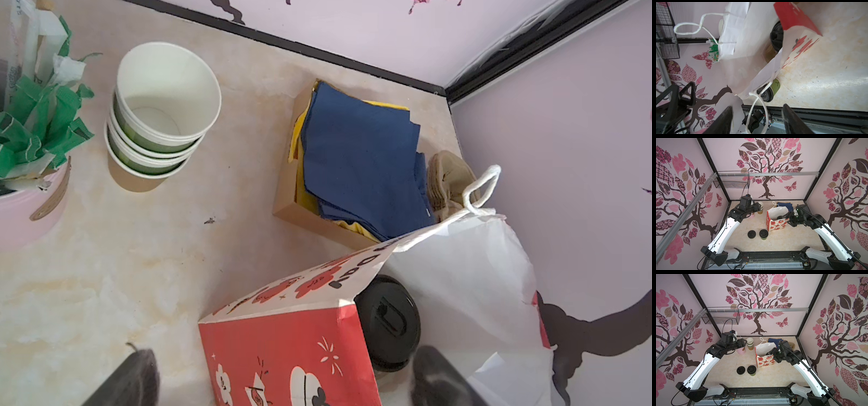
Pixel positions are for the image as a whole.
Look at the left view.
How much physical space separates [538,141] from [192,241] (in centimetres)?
69.1

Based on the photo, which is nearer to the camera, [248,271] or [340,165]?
[248,271]

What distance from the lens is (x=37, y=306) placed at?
0.328 m

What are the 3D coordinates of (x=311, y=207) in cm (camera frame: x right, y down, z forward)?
(-2.1, 0.3, 48.1)

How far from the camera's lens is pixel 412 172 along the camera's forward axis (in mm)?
620

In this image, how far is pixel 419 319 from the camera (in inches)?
16.13

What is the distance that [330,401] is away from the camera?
0.237m

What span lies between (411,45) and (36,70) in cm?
68.9

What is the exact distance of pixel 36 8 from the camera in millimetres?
192

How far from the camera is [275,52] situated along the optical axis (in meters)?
0.593

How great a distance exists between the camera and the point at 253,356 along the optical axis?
30.8cm

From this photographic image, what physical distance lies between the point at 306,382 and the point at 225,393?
0.158 m

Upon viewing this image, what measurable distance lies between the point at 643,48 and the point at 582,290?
39.7cm

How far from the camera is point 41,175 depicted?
0.609ft

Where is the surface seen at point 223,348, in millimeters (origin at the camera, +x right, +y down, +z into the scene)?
(-102, 132, 359)

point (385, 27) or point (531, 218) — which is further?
point (531, 218)

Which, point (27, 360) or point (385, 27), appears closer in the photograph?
point (27, 360)
